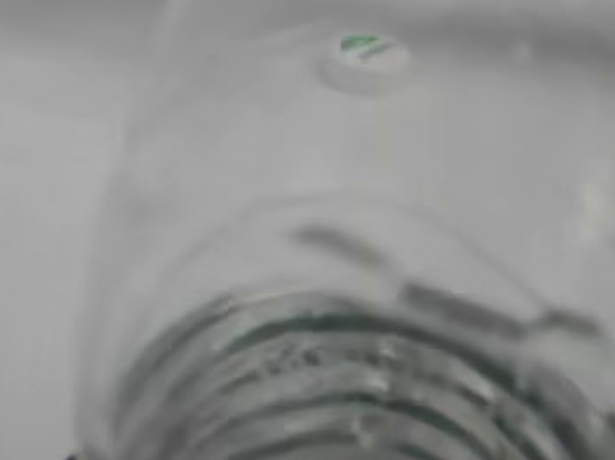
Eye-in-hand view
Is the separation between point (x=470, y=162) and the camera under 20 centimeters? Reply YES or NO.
NO
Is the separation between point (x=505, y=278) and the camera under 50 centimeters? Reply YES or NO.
YES
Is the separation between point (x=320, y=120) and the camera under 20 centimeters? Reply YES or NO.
NO
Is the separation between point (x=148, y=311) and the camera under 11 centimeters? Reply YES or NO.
NO
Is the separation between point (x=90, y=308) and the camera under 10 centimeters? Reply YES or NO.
NO
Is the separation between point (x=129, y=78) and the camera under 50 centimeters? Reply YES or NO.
YES
